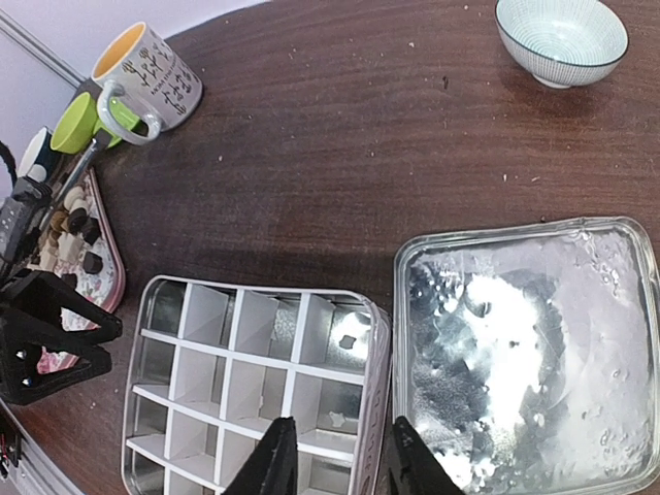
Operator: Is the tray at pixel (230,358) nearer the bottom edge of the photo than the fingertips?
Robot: no
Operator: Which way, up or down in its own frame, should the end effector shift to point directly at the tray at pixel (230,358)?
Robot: down
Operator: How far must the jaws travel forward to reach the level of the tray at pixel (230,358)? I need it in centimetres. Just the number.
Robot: 9.5
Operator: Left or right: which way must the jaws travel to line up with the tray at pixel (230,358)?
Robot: left
